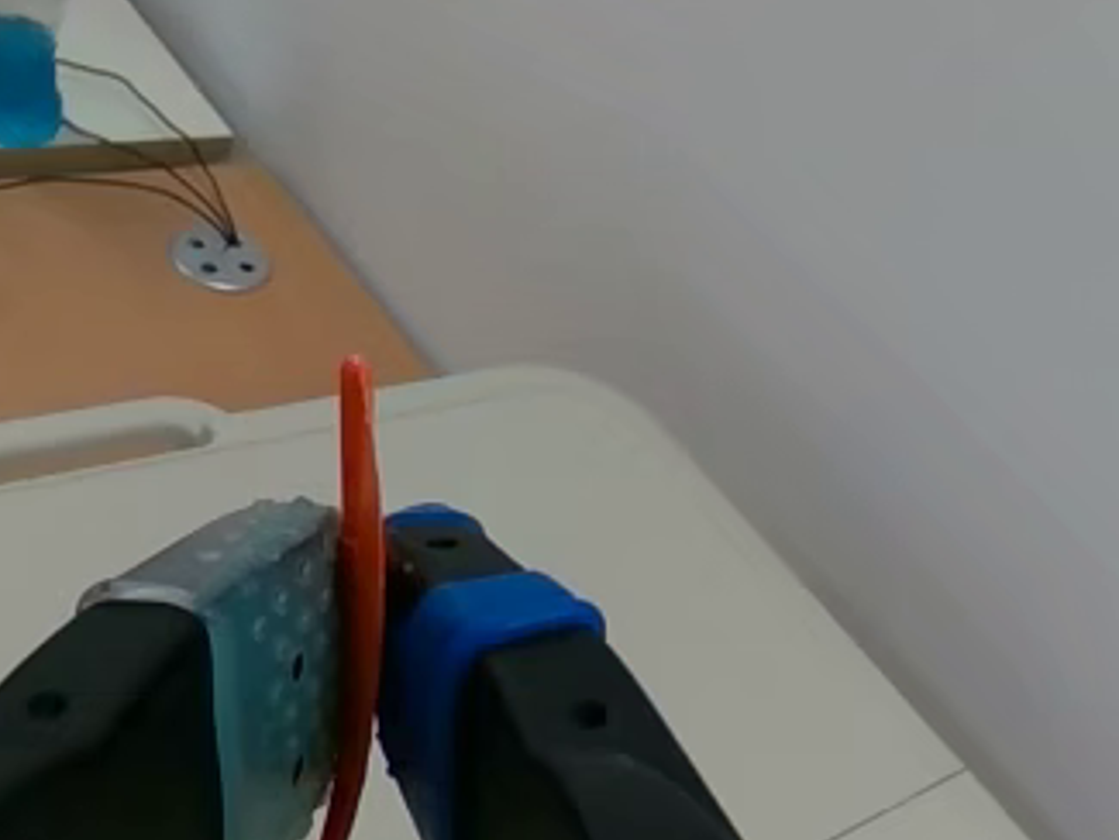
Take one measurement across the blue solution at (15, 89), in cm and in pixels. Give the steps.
Real span ≈ 9.1 cm
Endpoints: (15, 18), (15, 146)
Span in the image = 146 − 18 = 128 px
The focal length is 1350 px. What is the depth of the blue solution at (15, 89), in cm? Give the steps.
Distance from the camera = focal length × real span ÷ span in the image = 1350 × 9.1 ÷ 128 = 96.0 cm
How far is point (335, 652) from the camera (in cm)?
12.3
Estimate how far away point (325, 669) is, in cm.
12.2
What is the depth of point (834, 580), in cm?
74.5
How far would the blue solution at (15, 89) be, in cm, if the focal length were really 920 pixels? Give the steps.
Distance from the camera = focal length × real span ÷ span in the image = 920 × 9.1 ÷ 128 = 65.4 cm
